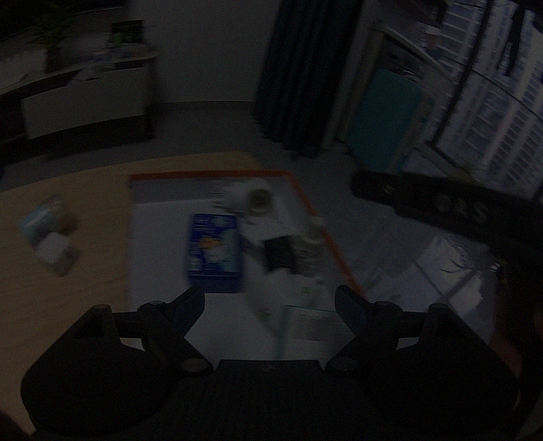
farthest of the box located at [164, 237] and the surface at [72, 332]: box located at [164, 237]
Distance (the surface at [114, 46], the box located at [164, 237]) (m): 1.350
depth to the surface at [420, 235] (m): 1.143
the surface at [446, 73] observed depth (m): 1.483
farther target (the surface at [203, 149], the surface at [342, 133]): surface at [342, 133]
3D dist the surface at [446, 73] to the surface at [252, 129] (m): 1.817
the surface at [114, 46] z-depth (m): 0.875
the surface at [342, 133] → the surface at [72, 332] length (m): 1.817
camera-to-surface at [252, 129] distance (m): 1.488
